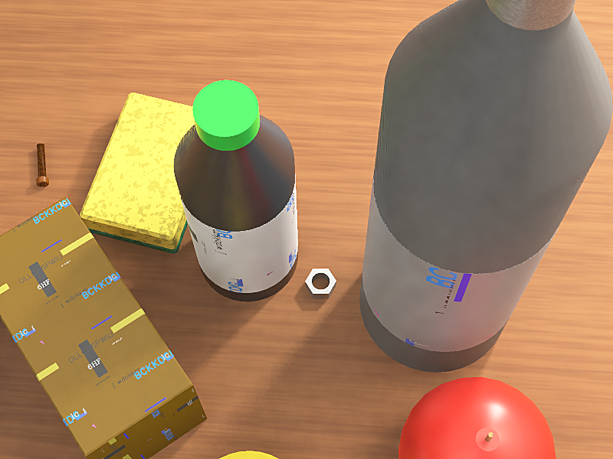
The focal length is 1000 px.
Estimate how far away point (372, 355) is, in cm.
58.5
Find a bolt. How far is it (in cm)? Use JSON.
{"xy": [41, 167], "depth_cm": 63.1}
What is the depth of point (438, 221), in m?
0.40
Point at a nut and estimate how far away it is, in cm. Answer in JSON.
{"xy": [322, 275], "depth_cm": 60.0}
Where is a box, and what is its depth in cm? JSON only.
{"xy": [91, 340], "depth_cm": 51.2}
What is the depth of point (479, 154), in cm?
35.9
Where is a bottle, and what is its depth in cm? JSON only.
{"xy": [238, 193], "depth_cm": 48.1}
